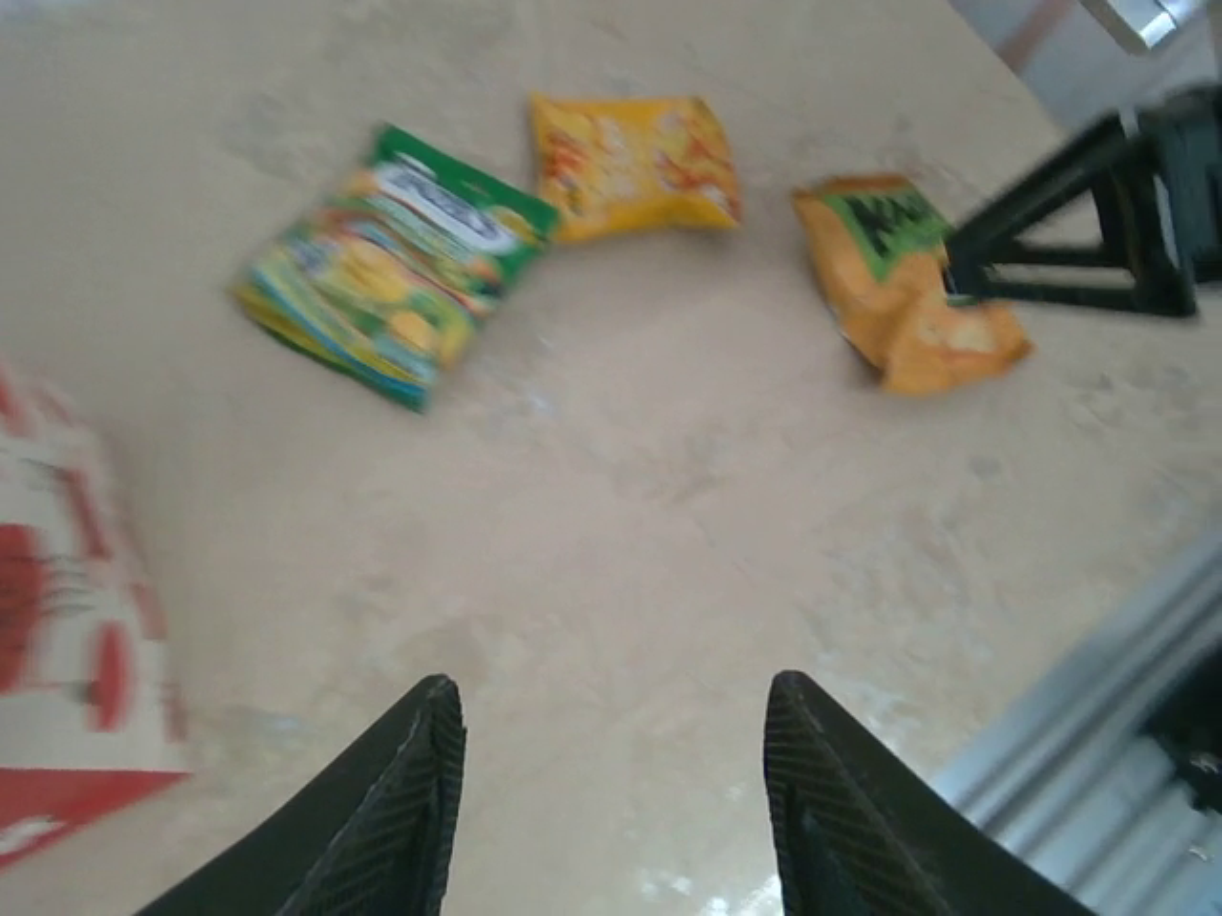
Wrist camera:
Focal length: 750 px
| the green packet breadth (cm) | 12.4 |
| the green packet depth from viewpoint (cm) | 42.5 |
